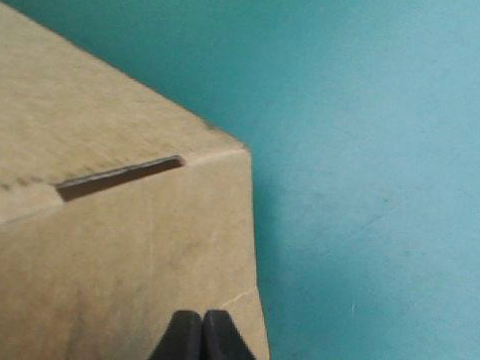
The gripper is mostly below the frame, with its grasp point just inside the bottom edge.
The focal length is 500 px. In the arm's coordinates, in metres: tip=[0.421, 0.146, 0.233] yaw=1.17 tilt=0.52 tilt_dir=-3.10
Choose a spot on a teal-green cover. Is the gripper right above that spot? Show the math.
Teal-green cover: pixel (378, 199)
Going straight down, the gripper lands at: (262, 306)
Error right in the picture ≈ 0.058 m
Error up in the picture ≈ 0.056 m
Picture right, in the arm's axes = (cos(yaw), sin(yaw)) = (cos(1.17), sin(1.17)) = (0.390, 0.921)
Picture up, in the arm's axes = (-sin(yaw), cos(yaw)) = (-0.921, 0.390)
Move = error right × picture right + error up × picture up = 0.058 × (0.390, 0.921) + 0.056 × (-0.921, 0.390) = (-0.029, 0.075) m
New position = tip + move = (0.421, 0.146) + (-0.029, 0.075) = (0.392, 0.221) m
Distance to move = √((-0.029)² + 0.075²) = 0.080 m
Lined up (within 0.02 m)? 0.080 ≥ 0.02, so no
